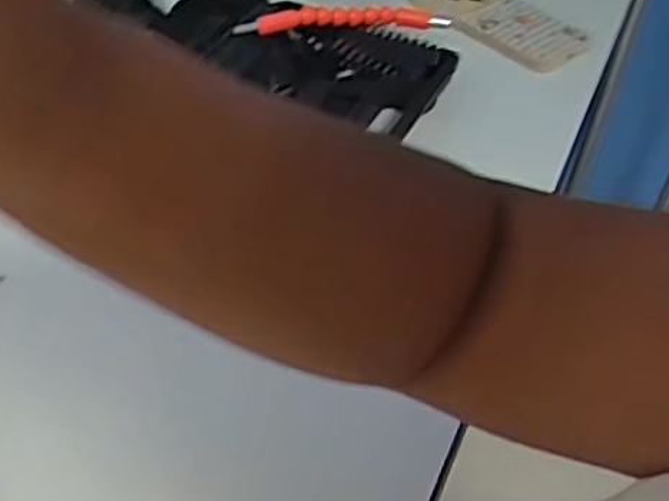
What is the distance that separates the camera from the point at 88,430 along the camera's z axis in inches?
16.76

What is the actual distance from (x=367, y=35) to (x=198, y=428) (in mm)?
400

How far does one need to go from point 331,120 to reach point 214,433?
0.219m

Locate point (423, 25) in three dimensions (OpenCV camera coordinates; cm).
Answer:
(7.4, -18.8, 70.6)

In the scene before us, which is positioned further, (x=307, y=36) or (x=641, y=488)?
(x=307, y=36)

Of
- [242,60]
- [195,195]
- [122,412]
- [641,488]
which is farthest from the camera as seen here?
[242,60]

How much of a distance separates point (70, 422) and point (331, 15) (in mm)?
418

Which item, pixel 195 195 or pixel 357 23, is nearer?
pixel 195 195

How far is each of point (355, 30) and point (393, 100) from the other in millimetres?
73

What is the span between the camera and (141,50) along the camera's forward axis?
198 millimetres

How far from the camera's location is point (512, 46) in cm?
76.0

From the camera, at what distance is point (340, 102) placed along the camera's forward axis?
679 millimetres

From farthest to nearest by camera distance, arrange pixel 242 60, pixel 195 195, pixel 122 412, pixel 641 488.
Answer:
1. pixel 242 60
2. pixel 122 412
3. pixel 641 488
4. pixel 195 195

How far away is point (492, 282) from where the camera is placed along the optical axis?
0.303 meters

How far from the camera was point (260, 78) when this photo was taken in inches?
27.37

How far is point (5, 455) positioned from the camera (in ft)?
1.388

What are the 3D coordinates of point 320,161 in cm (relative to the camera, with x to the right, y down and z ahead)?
(-0.4, -2.7, 25.7)

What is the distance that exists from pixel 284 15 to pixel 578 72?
10.72 inches

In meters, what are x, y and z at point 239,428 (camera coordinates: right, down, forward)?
(-0.048, 0.090, 0.434)

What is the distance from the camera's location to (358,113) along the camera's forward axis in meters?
0.683

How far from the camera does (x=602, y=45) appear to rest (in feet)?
2.505

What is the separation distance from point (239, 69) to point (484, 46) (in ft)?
0.717

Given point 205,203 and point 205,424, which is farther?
point 205,424
